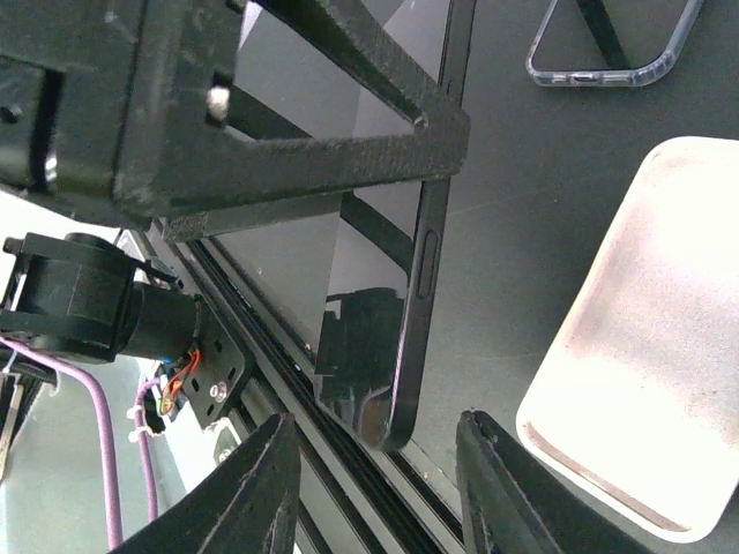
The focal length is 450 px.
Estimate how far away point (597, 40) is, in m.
0.23
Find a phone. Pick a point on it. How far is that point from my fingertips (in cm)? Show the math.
Where the fingertips would meet: at (377, 435), depth ~ 9.6 cm
Phone: at (591, 43), depth ~ 23.4 cm
Ahead = object depth - fingertip depth = 23.4 - 9.6 = 13.8 cm
Right of the fingertips ~ 11.6 cm
Down from the fingertips ~ -15.6 cm
Distance = sqrt(ahead**2 + right**2 + down**2) = sqrt(13.8**2 + 11.6**2 + (-15.6)**2) = 23.8 cm
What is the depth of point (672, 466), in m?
0.17
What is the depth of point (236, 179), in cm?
8.0
